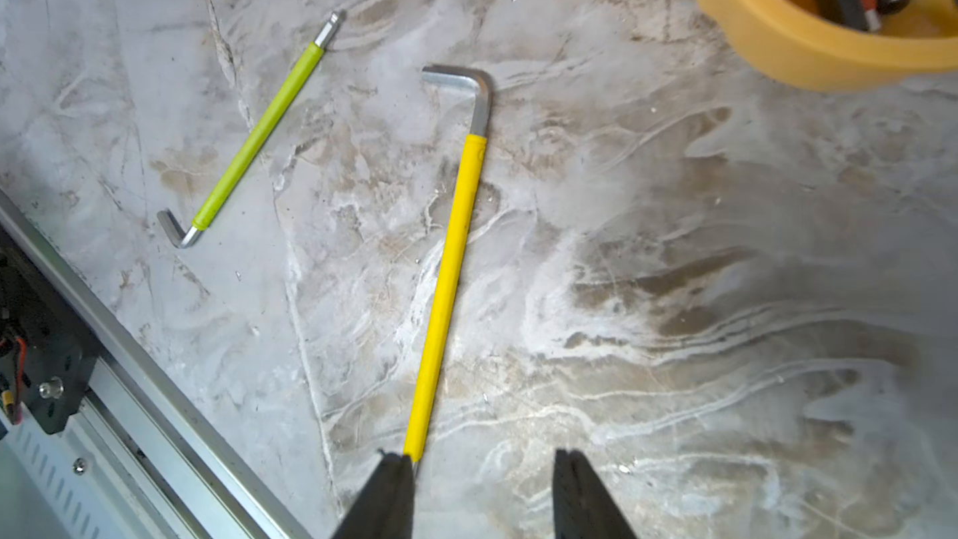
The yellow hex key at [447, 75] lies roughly 6.1 inches from the fingertips.
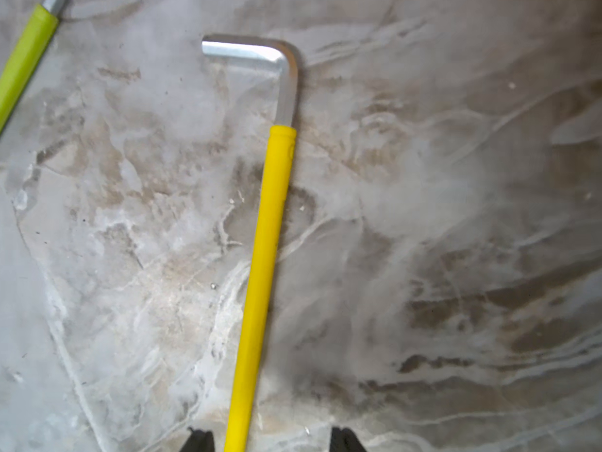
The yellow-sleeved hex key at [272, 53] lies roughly 4.7 inches from the fingertips.
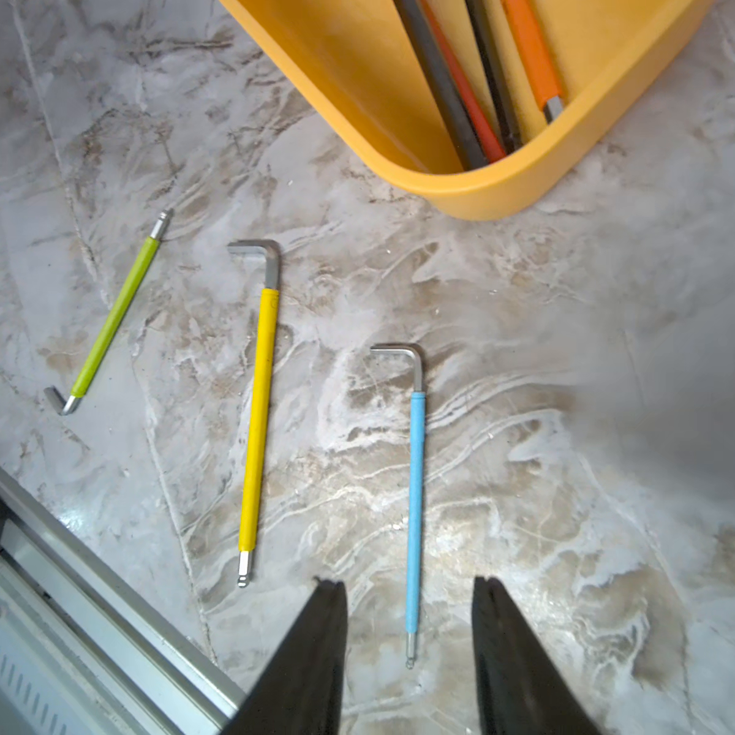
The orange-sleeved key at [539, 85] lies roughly 7.5 inches from the fingertips.
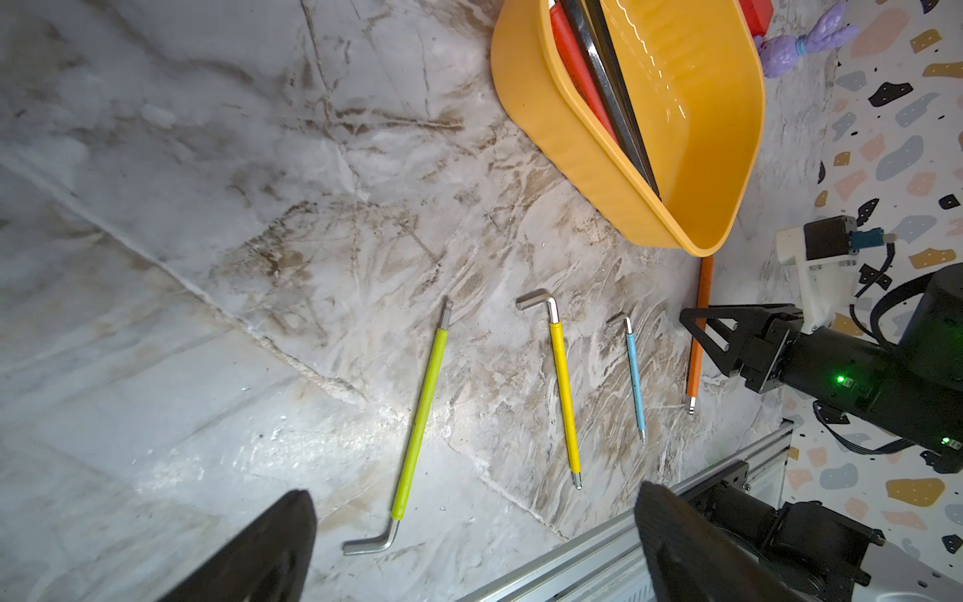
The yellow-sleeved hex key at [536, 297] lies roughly 7.3 inches from the fingertips.
